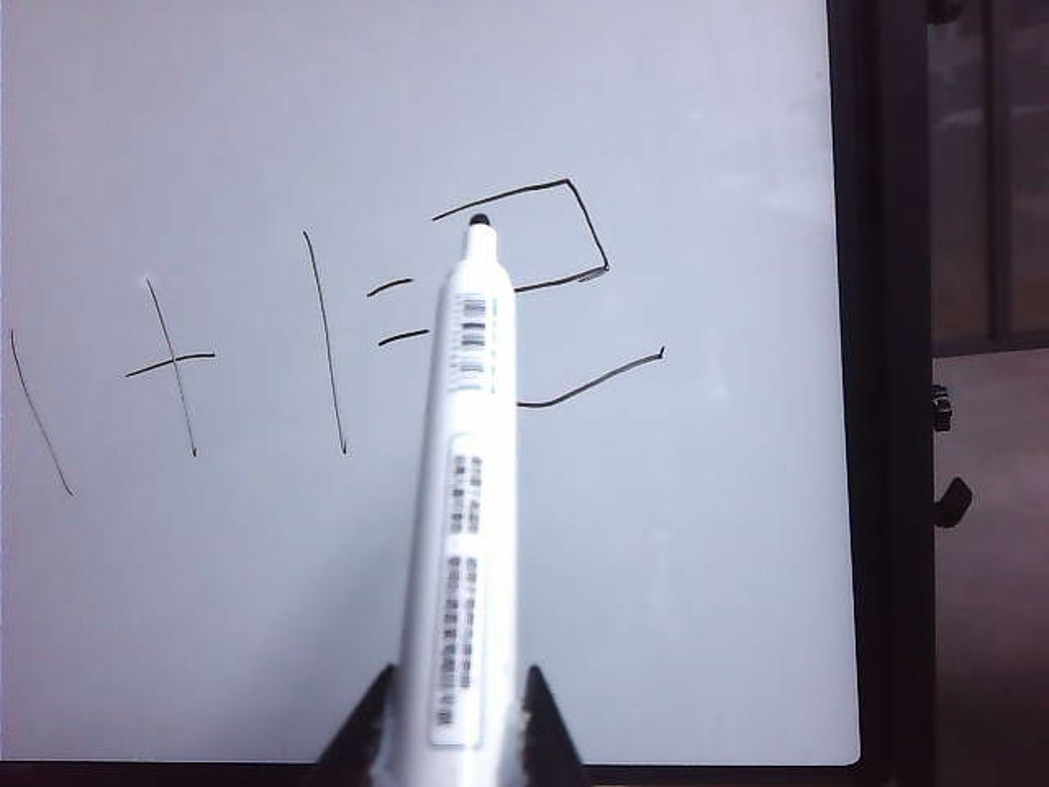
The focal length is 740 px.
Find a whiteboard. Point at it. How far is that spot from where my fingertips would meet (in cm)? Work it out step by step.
Where the fingertips would meet: at (464, 681), depth ≈ 9.6 cm
Whiteboard: at (707, 574), depth ≈ 42.8 cm
Ahead = object depth − fingertip depth = 42.8 − 9.6 = 33.2 cm
Right of the fingertips ≈ 10.8 cm
Down from the fingertips ≈ 6.8 cm
Straight-line distance = √(ahead² + right² + down²) = √(33.2² + 10.8² + 6.8²) = 35.6 cm
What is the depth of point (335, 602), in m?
0.476
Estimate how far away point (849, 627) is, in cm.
42.6
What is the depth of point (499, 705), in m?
0.087
